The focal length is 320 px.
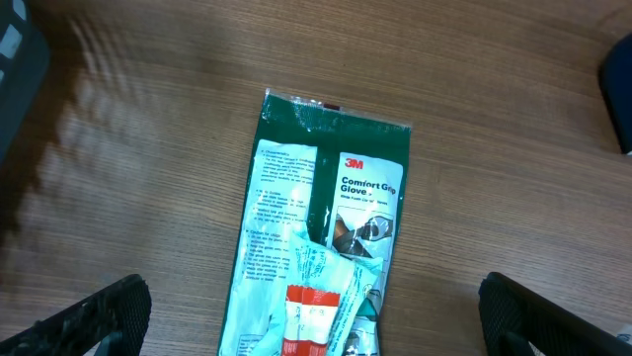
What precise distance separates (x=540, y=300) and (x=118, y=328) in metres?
0.105

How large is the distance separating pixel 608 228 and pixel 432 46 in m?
0.255

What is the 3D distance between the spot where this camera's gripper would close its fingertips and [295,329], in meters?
0.120

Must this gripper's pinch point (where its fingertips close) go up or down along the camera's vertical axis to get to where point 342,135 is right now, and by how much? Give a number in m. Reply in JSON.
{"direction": "up", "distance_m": 0.072}

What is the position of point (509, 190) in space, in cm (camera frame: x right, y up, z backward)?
(18.7, -1.2, -31.1)

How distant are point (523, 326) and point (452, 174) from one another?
24.7cm

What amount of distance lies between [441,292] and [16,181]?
0.365m

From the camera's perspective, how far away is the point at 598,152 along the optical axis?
33.2 cm

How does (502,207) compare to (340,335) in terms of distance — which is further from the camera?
(502,207)

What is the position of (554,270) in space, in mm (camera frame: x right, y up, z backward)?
(227, -88, -302)

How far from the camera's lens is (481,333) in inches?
11.13

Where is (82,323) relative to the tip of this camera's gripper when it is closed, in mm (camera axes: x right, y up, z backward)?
(-49, 3, 27)

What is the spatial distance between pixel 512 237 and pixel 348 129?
18.7 cm

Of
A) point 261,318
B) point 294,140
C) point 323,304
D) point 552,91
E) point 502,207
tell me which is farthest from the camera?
point 552,91

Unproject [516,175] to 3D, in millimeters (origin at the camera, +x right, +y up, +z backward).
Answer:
(198, 3, -315)

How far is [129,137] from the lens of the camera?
10.63 inches

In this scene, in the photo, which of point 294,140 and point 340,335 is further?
point 294,140

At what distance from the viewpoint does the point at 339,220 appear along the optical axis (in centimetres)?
26.6

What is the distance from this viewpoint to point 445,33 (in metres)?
0.332

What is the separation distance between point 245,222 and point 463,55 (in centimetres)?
27.5

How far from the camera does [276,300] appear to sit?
0.248m

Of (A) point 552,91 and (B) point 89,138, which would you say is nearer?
(B) point 89,138

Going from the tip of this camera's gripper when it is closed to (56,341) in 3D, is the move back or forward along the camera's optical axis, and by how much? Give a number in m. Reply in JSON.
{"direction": "back", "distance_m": 0.033}

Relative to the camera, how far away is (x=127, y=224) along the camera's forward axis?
0.846 feet

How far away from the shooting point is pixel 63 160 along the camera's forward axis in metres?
0.260

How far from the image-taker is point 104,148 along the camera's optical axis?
0.266 m

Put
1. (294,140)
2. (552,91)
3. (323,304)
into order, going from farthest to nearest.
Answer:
1. (552,91)
2. (294,140)
3. (323,304)
